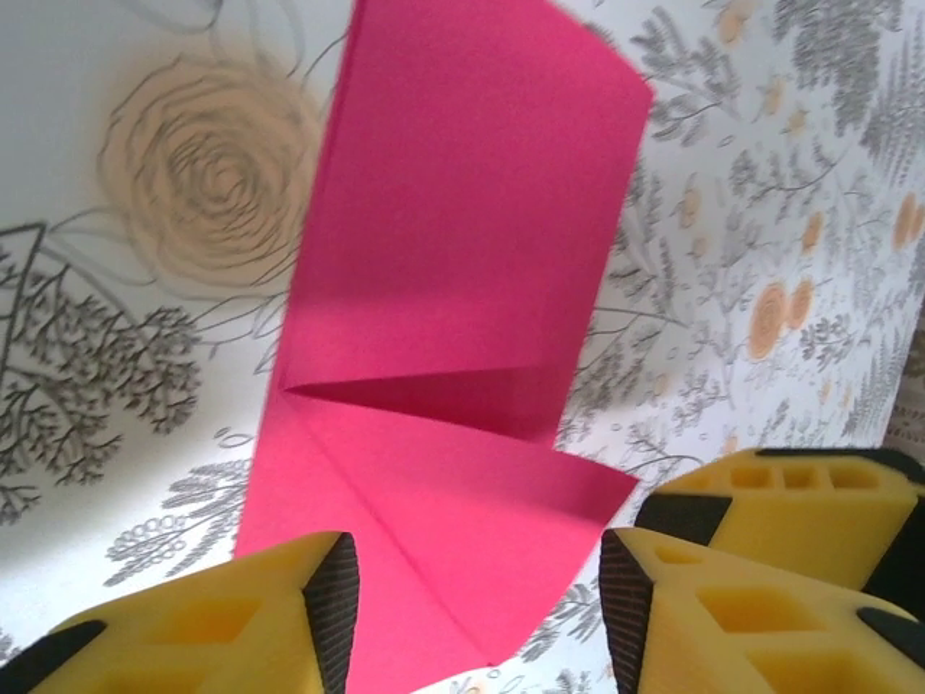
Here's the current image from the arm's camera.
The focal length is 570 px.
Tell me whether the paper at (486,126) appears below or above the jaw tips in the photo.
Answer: above
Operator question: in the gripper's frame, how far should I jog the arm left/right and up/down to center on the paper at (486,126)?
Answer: right 0.2 cm, up 6.1 cm
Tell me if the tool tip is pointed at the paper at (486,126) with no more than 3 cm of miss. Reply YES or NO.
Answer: NO
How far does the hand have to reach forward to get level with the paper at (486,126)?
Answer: 7.4 cm
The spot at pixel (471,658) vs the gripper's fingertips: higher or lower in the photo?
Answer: lower
